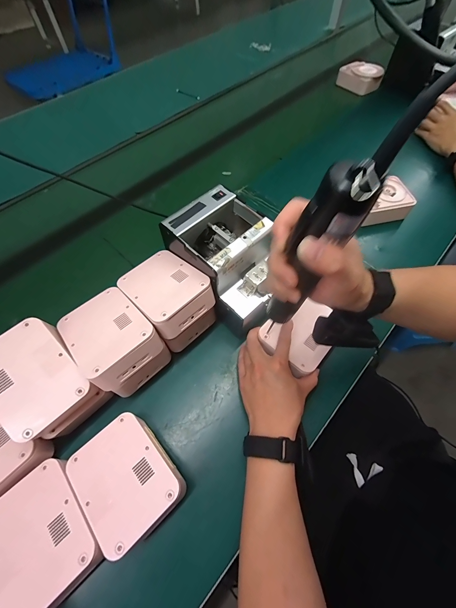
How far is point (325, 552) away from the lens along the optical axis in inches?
13.77

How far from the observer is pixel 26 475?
0.320 m

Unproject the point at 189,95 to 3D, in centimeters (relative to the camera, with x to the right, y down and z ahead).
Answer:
(-13.2, -71.3, 89.1)

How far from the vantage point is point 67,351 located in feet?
1.102

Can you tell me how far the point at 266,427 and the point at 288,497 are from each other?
0.074 meters

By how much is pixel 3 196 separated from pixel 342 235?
0.954m

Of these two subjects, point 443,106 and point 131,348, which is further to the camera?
point 443,106

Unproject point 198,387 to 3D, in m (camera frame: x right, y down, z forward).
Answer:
(-0.047, 0.133, 0.419)

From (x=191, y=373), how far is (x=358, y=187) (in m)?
0.356

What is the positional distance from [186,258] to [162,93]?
81.6 cm

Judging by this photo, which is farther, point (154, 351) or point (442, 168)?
point (442, 168)

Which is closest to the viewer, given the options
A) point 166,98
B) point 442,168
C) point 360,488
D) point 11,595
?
point 11,595

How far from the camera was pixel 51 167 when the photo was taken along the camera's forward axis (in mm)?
763

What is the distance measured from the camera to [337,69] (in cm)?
89.7

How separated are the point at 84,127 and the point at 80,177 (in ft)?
0.475

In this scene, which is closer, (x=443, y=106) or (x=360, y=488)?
(x=360, y=488)

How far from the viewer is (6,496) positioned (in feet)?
1.019

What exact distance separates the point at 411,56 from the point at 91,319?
3.682 feet

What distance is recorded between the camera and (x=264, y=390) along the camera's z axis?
0.338 meters

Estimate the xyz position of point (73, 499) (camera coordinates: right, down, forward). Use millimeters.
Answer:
(-182, 230, 307)

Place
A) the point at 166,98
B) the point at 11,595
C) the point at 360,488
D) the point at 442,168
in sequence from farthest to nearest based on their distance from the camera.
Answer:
the point at 166,98
the point at 442,168
the point at 360,488
the point at 11,595

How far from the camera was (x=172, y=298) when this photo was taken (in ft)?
1.171

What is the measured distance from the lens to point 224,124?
95.5 cm
